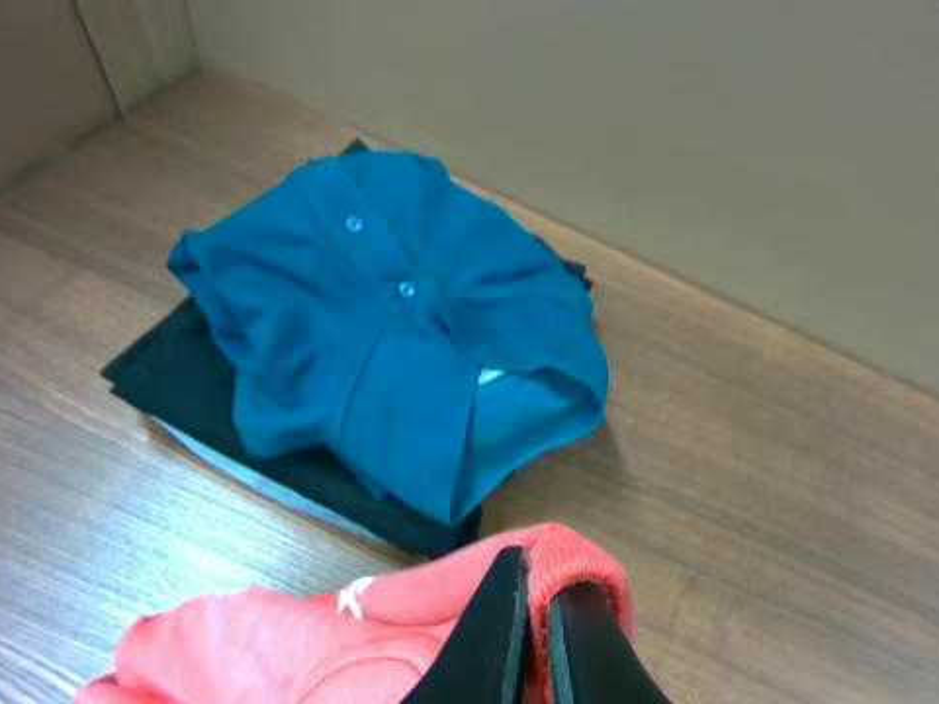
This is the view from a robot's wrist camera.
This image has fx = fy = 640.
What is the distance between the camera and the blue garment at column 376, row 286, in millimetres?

429

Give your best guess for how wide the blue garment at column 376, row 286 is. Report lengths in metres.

0.239

